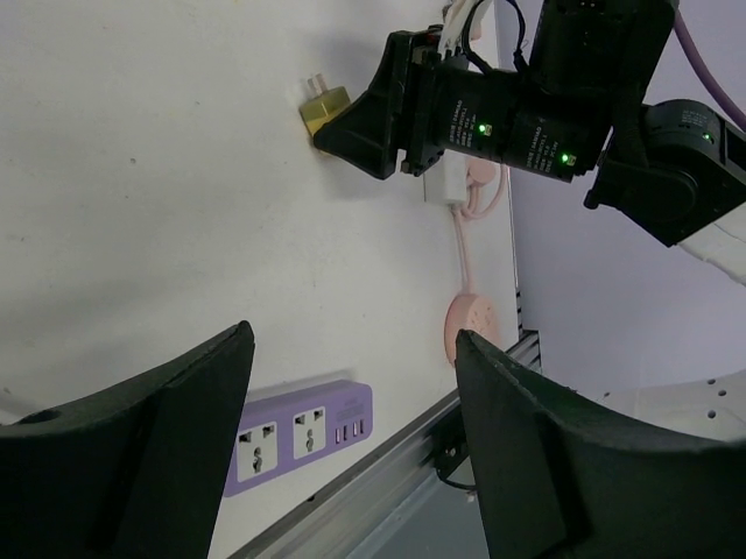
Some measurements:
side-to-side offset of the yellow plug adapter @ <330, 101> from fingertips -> Close to 3.1 centimeters to the left.
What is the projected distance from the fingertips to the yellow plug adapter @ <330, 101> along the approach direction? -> It's 27.2 centimeters.
